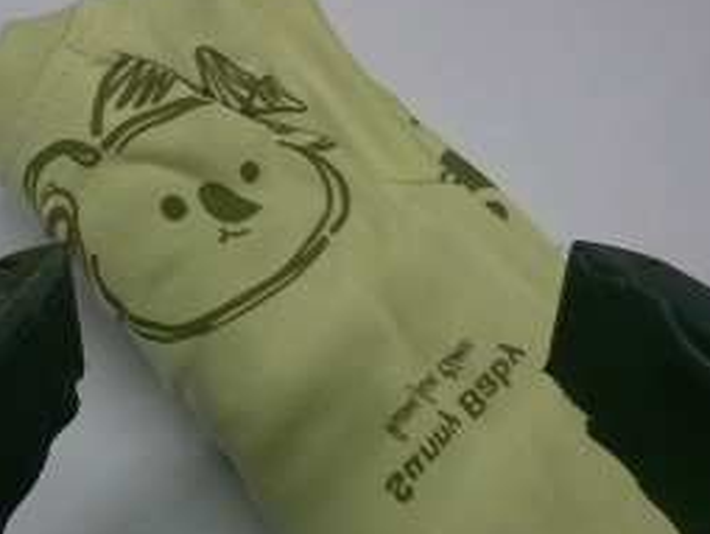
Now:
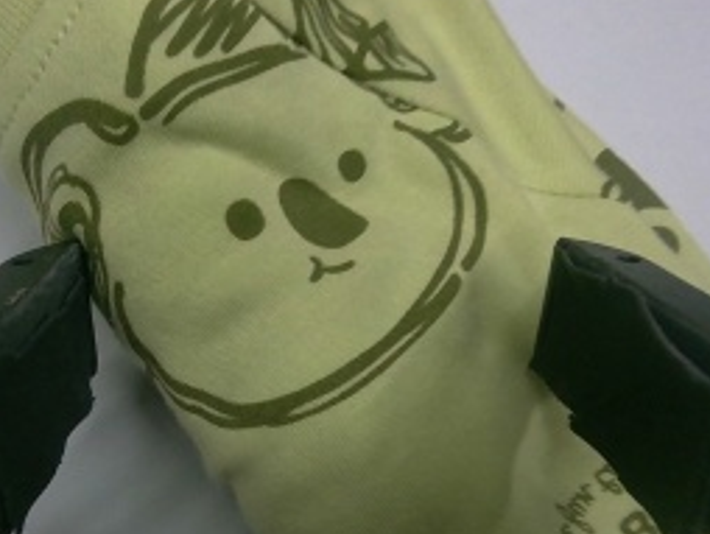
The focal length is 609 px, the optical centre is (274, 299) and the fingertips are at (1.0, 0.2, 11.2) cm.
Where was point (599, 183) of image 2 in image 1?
[439, 172]
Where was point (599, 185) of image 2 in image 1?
[438, 174]
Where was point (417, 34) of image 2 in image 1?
[297, 81]
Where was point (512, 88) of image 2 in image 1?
[372, 112]
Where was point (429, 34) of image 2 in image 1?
[307, 80]
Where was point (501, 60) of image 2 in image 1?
[362, 94]
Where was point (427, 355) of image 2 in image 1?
[304, 286]
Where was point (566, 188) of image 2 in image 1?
[414, 178]
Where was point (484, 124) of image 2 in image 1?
[350, 138]
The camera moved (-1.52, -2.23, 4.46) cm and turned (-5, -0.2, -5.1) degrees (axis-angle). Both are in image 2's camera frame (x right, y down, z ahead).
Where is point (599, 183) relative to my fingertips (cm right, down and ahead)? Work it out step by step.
Same point in image 1: (439, 172)
Lens distortion: small
With the camera's turn undone = (439, 172) rotated by (5, 0.2, 5.1) degrees = (458, 131)
Shift in x = 458 - 599 = -141 px
Pixels from centre = 458 - 274 = 184 px
Depth = (focal length * move right - pixels from centre * move ahead) / shift = (609 * (-1.52) - 184 * 4.46) / (-141) = (-925.68 - 820.64) / (-141) = -1746.32 / (-141) = 12.4 cm
Right of the camera = (x - centre x) * depth / focal length = (599 - 274) * 12.4 / 609 = 6.6 cm
Down from the camera = (y - centre y) * depth / focal length = (183 - 299) * 12.4 / 609 = -2.4 cm
Offset = (right, down, depth) - fingertips = (6.6, -2.4, 12.4) - (1.0, 0.2, 11.2) = (5.6, -2.6, 1.2) cm
Is that point where the fingertips would close? no
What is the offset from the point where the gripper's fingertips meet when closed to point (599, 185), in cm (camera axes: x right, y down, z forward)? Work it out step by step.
Same point in image 1: (438, 174)
Lens distortion: small
With the camera's turn undone = (438, 174) rotated by (5, 0.2, 5.1) degrees = (457, 133)
Shift in x = 457 - 599 = -142 px
Pixels from centre = 457 - 274 = 183 px
Depth = (focal length * move right - pixels from centre * move ahead) / shift = (609 * (-1.52) - 183 * 4.46) / (-142) = (-925.68 - 816.18) / (-142) = -1741.86 / (-142) = 12.3 cm
Right of the camera = (x - centre x) * depth / focal length = (599 - 274) * 12.3 / 609 = 6.6 cm
Down from the camera = (y - centre y) * depth / focal length = (185 - 299) * 12.3 / 609 = -2.3 cm
Offset = (right, down, depth) - fingertips = (6.6, -2.3, 12.3) - (1.0, 0.2, 11.2) = (5.6, -2.5, 1.1) cm
Is that point where the fingertips would close? no
